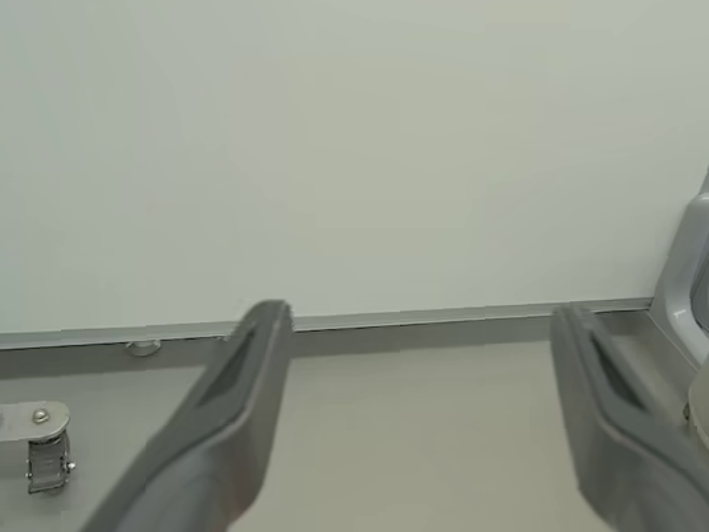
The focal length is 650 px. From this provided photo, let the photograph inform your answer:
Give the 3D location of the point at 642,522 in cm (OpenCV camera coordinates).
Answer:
(3.3, 2.9, 6.8)

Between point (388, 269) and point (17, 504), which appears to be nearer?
point (17, 504)

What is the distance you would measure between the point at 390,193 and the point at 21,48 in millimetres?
368

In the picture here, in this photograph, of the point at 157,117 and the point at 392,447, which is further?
the point at 392,447

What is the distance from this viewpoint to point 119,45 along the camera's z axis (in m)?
0.60

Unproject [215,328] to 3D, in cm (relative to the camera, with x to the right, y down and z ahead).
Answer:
(-16.2, 7.3, 76.5)

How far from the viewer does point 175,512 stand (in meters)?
0.07

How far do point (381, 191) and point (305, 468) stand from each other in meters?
0.32

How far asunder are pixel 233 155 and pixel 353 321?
0.25m

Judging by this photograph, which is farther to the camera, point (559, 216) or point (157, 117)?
point (559, 216)

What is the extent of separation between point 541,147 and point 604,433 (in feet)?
2.23

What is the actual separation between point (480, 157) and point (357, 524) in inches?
16.43

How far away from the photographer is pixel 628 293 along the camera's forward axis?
854 mm

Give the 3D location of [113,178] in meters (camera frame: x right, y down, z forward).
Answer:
(-0.236, -0.086, 0.657)

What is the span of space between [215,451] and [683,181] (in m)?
0.82

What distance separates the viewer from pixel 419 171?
27.87 inches

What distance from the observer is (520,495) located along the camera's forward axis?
2.231ft

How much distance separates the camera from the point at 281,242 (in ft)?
2.38

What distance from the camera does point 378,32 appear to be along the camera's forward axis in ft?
2.06

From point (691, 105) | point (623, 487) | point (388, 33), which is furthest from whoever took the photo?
point (691, 105)

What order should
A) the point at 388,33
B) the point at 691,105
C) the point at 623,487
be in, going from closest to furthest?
1. the point at 623,487
2. the point at 388,33
3. the point at 691,105

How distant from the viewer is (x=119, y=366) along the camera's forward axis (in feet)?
2.69

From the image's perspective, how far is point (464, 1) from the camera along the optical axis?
2.057ft
